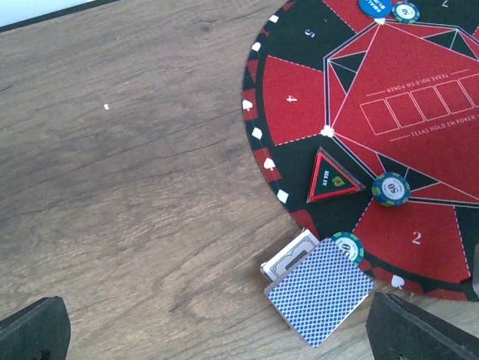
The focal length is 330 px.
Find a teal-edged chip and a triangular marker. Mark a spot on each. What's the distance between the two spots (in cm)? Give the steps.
Teal-edged chip: pixel (347, 241), depth ≈ 35.4 cm
Triangular marker: pixel (332, 180), depth ≈ 37.6 cm
Gap across the image ≈ 6.8 cm
Depth gap = 37.6 − 35.4 = 2.2 cm
Total distance = √(gap across the image² + depth gap²) = √(6.8² + 2.2²) = 7.1 cm
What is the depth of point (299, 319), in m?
0.297
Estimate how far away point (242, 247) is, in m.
0.354
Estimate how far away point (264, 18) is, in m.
0.460
